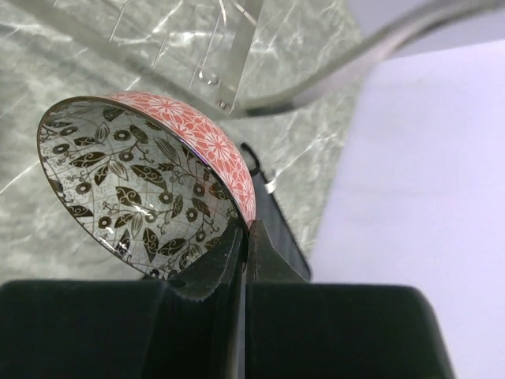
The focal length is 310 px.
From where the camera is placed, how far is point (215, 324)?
5.2 cm

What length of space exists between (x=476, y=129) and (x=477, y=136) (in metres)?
0.012

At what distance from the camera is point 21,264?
0.821 feet

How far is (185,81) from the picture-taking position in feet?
1.113

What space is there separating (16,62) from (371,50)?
264mm

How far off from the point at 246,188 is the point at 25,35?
9.13 inches

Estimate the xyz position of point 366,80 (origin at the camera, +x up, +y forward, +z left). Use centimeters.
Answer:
(23.0, 66.5, -23.0)

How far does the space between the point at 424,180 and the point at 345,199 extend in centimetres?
14.0

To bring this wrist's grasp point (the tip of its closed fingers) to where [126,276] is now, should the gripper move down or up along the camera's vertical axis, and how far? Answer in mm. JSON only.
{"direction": "down", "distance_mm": 72}

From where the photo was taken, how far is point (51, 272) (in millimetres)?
266

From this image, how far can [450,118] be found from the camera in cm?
52.3

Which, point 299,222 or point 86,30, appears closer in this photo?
point 86,30

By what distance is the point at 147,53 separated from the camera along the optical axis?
0.306m

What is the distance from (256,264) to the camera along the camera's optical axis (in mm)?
89

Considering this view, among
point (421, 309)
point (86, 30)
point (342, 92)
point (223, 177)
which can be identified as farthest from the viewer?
point (342, 92)

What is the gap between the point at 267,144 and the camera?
17.52 inches

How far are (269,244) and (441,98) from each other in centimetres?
57.0

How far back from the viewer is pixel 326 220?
0.588 meters

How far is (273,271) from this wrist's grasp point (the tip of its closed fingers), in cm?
6.6

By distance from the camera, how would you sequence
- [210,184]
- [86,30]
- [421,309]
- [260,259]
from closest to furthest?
[421,309] → [260,259] → [210,184] → [86,30]

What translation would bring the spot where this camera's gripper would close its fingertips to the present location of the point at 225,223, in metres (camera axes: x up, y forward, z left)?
(-0.002, 0.025, 0.013)

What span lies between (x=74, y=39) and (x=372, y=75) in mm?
574

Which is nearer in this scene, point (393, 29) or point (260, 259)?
point (260, 259)

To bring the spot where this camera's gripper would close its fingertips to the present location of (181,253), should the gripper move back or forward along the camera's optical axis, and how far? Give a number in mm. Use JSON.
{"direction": "forward", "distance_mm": 36}

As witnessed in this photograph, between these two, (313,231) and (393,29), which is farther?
(313,231)

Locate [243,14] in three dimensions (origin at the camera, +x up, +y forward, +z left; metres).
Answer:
(0.217, 0.387, 0.019)

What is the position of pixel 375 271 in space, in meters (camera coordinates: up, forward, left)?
(-0.137, 0.507, -0.191)
